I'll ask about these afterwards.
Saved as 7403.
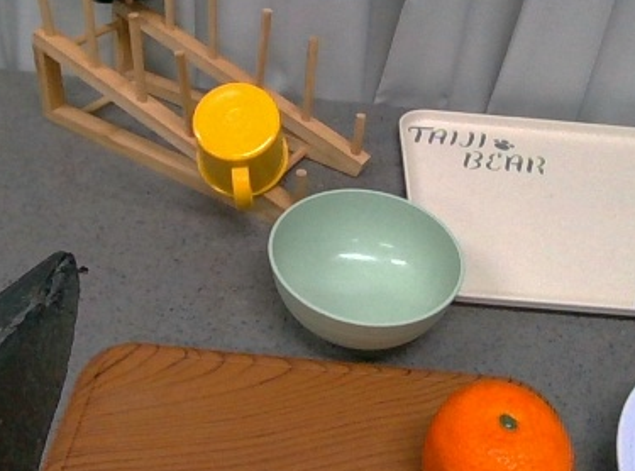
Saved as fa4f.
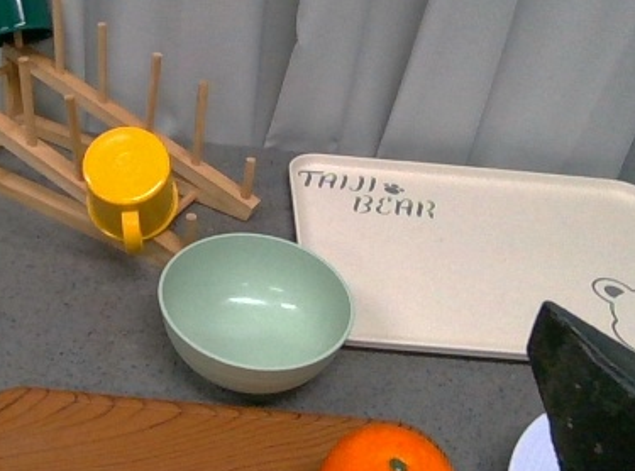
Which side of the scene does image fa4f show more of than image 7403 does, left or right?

right

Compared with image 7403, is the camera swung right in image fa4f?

yes

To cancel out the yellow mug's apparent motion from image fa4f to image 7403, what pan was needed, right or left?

right

